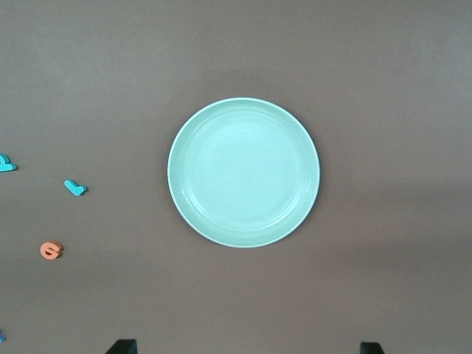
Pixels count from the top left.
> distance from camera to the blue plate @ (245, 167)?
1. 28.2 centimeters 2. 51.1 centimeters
2.
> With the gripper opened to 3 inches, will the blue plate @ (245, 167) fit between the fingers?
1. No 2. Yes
1.
